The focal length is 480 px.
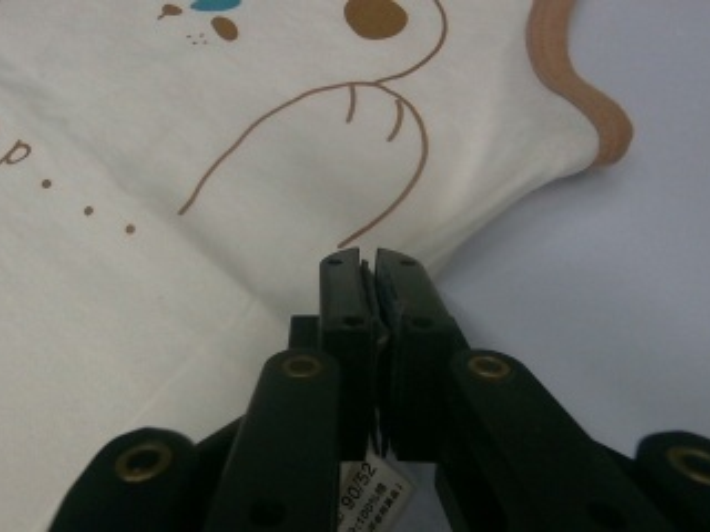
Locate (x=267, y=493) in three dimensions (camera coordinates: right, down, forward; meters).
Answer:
(-0.009, 0.024, 0.049)

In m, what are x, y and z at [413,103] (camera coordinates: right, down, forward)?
(0.017, -0.048, 0.143)

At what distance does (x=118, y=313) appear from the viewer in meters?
0.108

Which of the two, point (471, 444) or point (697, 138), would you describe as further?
point (697, 138)

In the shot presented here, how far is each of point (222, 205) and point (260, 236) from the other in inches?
0.55

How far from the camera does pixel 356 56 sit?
5.92 inches

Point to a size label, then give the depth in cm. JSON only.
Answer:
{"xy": [371, 490], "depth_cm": 8.2}

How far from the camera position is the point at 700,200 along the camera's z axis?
5.29 inches

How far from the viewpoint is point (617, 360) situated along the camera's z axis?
0.370ft

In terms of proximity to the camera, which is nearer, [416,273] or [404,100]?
[416,273]

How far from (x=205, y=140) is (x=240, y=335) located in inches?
2.32

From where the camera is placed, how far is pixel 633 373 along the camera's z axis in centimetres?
11.2

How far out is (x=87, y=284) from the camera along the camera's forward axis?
11.0 cm

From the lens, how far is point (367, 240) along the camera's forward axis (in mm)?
116

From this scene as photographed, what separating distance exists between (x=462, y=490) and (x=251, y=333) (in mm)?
57

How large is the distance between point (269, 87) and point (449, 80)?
0.178 feet

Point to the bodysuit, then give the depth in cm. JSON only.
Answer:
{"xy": [72, 275], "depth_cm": 11.1}

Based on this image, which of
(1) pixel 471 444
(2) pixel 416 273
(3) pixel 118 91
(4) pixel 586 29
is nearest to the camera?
(1) pixel 471 444

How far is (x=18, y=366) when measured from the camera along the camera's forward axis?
0.330 ft
